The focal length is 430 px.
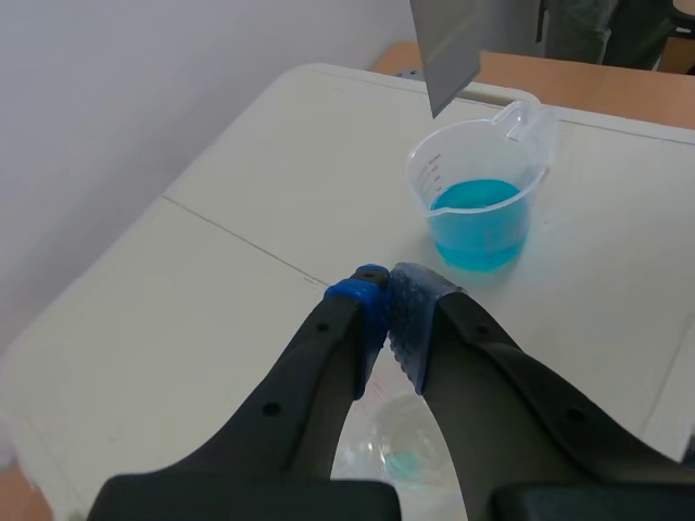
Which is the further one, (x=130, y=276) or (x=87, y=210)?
(x=87, y=210)

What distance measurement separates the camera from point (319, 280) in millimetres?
392

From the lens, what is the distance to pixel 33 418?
39.8 centimetres

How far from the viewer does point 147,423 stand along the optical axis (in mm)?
361

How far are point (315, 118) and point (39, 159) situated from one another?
0.348 m

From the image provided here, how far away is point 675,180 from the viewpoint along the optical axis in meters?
0.339

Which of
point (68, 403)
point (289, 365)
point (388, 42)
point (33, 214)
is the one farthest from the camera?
point (388, 42)

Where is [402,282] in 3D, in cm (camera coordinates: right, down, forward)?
(1.2, 0.3, 9.7)

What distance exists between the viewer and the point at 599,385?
27.5 centimetres

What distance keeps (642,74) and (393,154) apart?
1.623 feet

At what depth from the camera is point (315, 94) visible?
0.560 metres

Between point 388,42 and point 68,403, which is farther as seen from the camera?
point 388,42

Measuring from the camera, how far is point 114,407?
14.96 inches

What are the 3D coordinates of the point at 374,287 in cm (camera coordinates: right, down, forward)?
(0.5, 0.4, 9.4)

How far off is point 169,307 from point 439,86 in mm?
330

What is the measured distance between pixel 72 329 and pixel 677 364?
1.760 ft

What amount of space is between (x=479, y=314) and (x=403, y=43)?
98.9 cm

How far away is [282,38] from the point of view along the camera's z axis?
2.382ft

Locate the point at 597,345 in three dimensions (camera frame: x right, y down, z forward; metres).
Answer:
(0.168, 0.052, 0.289)

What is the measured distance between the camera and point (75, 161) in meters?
0.559

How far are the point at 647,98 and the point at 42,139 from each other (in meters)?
0.838

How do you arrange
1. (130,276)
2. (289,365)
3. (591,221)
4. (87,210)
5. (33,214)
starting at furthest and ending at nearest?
(87,210) > (33,214) > (130,276) > (591,221) > (289,365)

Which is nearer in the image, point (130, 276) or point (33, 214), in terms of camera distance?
point (130, 276)
